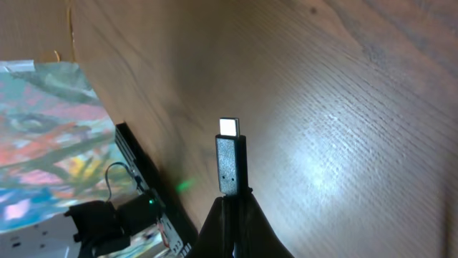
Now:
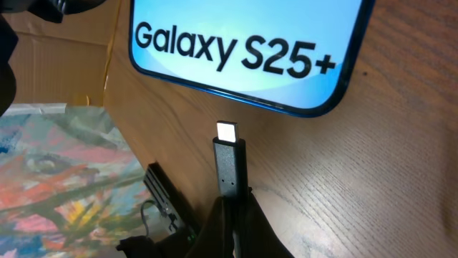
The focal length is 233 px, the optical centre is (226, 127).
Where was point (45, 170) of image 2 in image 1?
[32, 130]
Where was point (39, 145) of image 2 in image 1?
[17, 105]
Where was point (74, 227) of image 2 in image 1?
[79, 179]
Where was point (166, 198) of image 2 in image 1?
[132, 160]
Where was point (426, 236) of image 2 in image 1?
[371, 224]
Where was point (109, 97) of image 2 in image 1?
[78, 51]
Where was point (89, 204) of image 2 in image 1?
[89, 159]
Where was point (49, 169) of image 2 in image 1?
[36, 128]
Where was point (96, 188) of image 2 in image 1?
[92, 144]
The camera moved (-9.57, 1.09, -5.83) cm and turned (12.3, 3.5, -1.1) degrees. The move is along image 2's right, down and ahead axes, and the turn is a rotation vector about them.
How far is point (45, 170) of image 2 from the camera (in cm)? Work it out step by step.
In image 1: (32, 130)
Lens distortion: small
With the camera's turn undone = (32, 130) rotated by (-12.3, -3.5, 1.1) degrees = (1, 178)
Shift in x = 1 - 45 = -44 px
Pixels from centre = 1 - 226 = -225 px
Depth = (focal length * move right - pixels from centre * move ahead) / shift = (233 * (-9.57) - (-225) * (-5.83)) / (-44) = (-2229.81 - 1311.75) / (-44) = -3541.56 / (-44) = 80.5 cm
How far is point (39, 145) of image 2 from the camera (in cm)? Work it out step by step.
In image 1: (17, 105)
Lens distortion: small
With the camera's turn undone = (17, 105) rotated by (-12.3, -3.5, 1.1) degrees = (-10, 151)
Shift in x = -10 - 39 = -49 px
Pixels from centre = -10 - 226 = -236 px
Depth = (focal length * move right - pixels from centre * move ahead) / shift = (233 * (-9.57) - (-236) * (-5.83)) / (-49) = (-2229.81 - 1375.88) / (-49) = -3605.69 / (-49) = 73.6 cm
